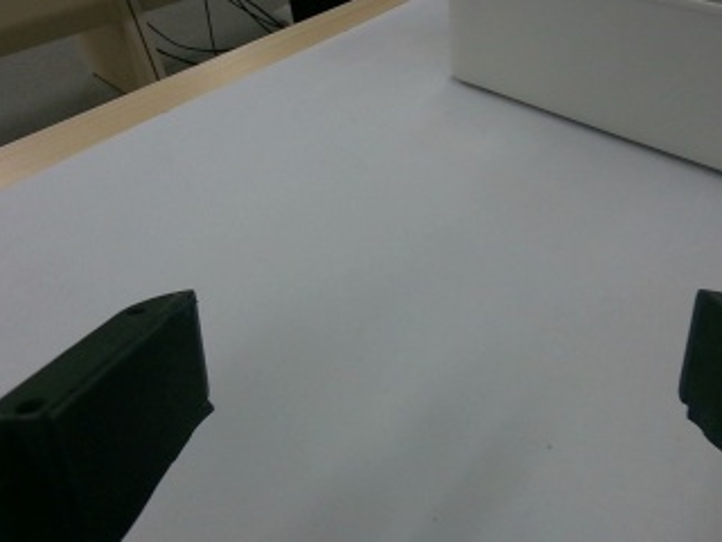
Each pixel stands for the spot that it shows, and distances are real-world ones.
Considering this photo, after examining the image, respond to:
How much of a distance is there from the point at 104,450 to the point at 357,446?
0.14 m

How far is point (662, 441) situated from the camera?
7.45 inches

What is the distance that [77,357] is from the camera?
7.0cm

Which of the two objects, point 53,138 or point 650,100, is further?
point 53,138

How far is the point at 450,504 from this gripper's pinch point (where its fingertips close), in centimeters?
10.6

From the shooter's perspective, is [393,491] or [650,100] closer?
[393,491]

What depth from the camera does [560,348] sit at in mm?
223

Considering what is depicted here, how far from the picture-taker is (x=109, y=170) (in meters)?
0.34

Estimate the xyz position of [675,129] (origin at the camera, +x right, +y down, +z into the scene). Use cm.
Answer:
(19.9, -8.9, 29.2)

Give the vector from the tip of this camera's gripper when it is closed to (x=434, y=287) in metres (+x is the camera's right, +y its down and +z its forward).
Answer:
(0.019, 0.001, 0.142)

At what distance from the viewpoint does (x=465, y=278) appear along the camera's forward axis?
10.10 inches

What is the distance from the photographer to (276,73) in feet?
1.42

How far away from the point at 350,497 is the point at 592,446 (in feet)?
0.32

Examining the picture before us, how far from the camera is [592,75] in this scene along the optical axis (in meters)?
0.31

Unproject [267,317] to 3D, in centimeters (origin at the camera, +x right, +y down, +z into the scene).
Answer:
(-4.6, 2.3, 24.9)

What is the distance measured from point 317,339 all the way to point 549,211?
0.16 meters

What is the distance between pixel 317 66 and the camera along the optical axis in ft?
1.44

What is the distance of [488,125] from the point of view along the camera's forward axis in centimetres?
35.7

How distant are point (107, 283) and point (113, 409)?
22.8 centimetres

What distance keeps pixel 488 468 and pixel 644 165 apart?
237 millimetres

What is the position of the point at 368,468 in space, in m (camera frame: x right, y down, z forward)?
(0.004, 0.078, 0.193)

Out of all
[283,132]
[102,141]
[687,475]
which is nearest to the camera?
[687,475]

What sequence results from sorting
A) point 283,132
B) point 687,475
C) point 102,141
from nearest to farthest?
point 687,475 < point 283,132 < point 102,141

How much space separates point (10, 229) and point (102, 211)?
5.0 centimetres

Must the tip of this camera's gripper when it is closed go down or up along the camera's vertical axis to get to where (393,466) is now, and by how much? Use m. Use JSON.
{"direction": "down", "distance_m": 0.070}

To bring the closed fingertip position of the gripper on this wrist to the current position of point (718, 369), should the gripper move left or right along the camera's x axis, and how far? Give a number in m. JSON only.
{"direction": "right", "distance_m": 0.043}

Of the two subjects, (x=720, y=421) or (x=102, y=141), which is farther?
(x=102, y=141)
